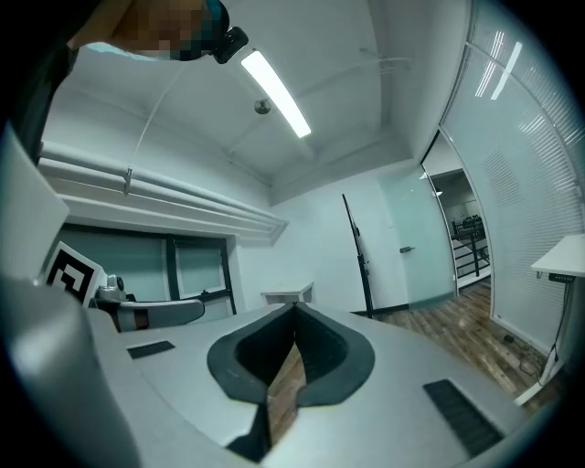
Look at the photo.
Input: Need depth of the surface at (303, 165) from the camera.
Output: Measured from the camera, the surface at (303, 165) is 3010 mm away.
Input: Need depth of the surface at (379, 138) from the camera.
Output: Measured from the camera, the surface at (379, 138) is 2264 mm away.
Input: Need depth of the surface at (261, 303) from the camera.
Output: Measured from the camera, the surface at (261, 303) is 2367 mm away.
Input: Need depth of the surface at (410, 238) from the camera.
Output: Measured from the camera, the surface at (410, 238) is 1846 mm away.
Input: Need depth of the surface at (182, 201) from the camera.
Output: Measured from the camera, the surface at (182, 201) is 1287 mm away.
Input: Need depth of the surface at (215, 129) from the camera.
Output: Measured from the camera, the surface at (215, 129) is 1778 mm away.
